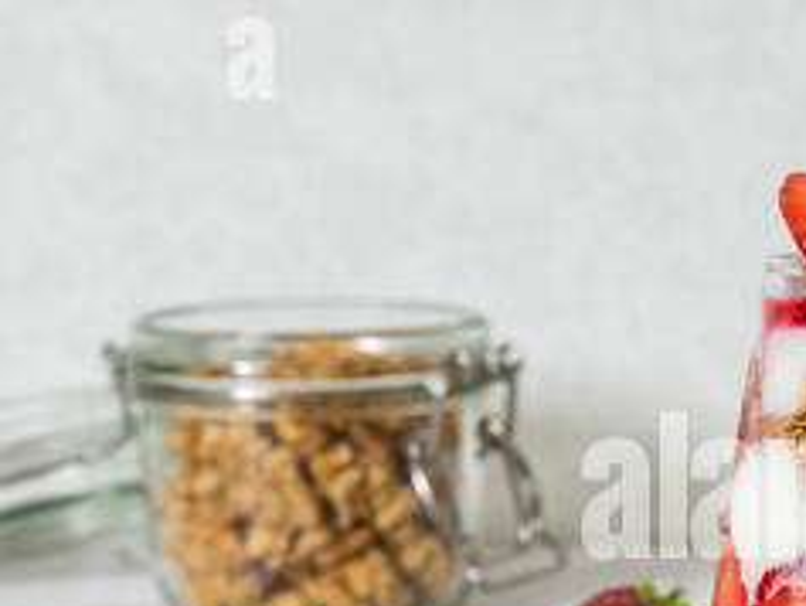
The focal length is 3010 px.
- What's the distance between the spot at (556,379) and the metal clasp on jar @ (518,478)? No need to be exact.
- 6 cm.
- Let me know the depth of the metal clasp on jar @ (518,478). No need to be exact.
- 76 cm.
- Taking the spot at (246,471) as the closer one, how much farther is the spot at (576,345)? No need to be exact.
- 12 cm.
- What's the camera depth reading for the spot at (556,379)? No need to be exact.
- 81 cm.
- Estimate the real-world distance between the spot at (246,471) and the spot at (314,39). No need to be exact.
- 14 cm.
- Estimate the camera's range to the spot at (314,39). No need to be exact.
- 78 cm.
